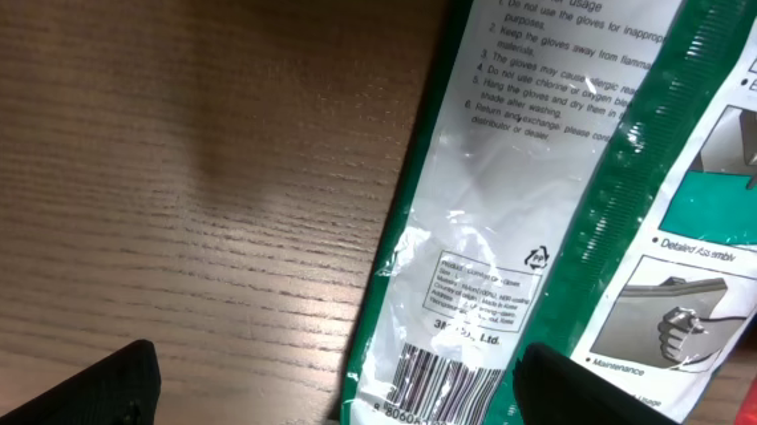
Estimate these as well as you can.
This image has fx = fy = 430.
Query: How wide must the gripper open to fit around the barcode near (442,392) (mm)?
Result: 34
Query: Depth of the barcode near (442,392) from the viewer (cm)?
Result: 15.2
